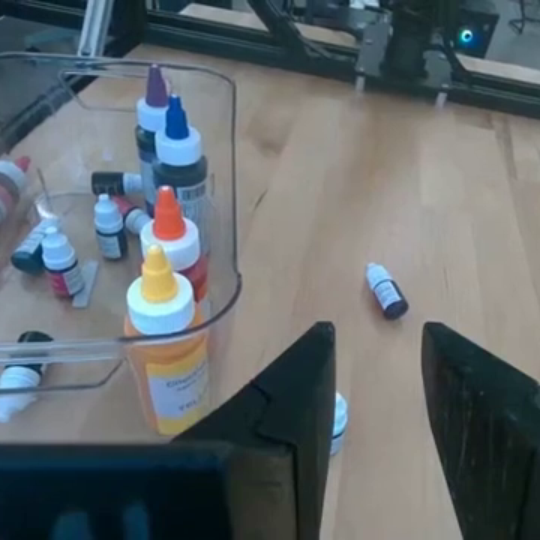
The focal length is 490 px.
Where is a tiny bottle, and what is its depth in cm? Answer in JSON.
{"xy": [60, 261], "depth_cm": 29.4}
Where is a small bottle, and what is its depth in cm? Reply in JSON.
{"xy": [393, 305], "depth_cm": 33.5}
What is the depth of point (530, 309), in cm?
37.2
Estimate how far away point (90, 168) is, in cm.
42.1
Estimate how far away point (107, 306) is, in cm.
31.5
